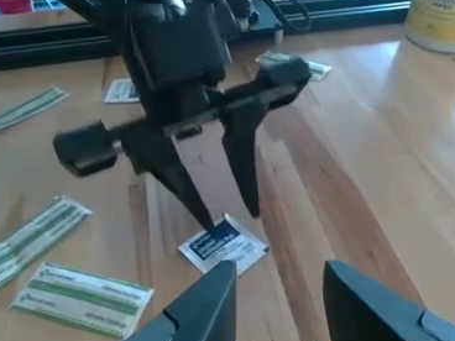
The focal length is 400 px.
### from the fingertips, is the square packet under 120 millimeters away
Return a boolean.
False

